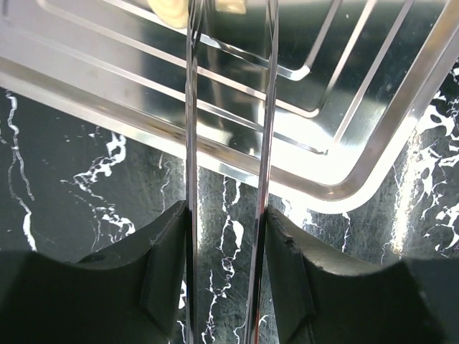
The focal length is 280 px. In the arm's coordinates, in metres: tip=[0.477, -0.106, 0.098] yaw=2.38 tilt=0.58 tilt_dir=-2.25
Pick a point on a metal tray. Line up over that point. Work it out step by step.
Metal tray: pixel (363, 64)
Spot straight below the gripper: (232, 173)
Offset right in the image: about 0.091 m
Offset up in the image: about 0.081 m
Image right, in the arm's axes = (cos(yaw), sin(yaw)) = (cos(2.38), sin(2.38)) = (-0.724, 0.690)
Image up, in the arm's axes = (-sin(yaw), cos(yaw)) = (-0.690, -0.724)
Move = offset right * image right + offset up * image up = 0.091 * (-0.724, 0.690) + 0.081 * (-0.690, -0.724) = (-0.122, 0.004) m
Goal = tip + move = (0.477, -0.106) + (-0.122, 0.004) = (0.355, -0.102) m
Distance to move = sqrt((-0.122)^2 + 0.004^2) = 0.122 m
Lined up before moving (within 0.02 m)? 0.122 >= 0.02, so no
